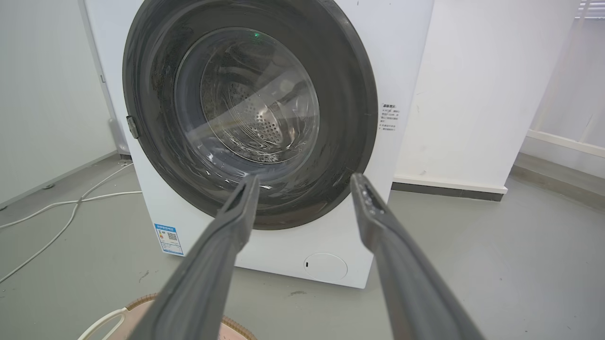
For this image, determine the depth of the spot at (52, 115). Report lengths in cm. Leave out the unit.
95

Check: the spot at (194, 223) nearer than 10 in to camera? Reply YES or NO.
NO.

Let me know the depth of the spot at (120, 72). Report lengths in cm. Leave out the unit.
46

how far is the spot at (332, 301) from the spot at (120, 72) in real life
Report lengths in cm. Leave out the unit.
74

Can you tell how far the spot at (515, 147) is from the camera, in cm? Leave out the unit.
91

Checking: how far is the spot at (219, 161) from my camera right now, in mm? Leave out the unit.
529

